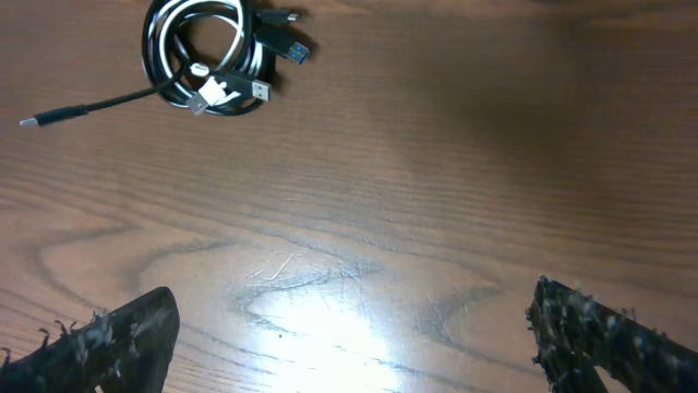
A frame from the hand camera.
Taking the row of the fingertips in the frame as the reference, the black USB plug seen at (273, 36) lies above it.
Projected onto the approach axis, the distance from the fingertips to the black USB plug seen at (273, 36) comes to 7.7 in.
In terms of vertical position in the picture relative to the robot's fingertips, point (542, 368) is further down.
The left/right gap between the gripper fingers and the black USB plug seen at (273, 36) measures 2.0 in left.
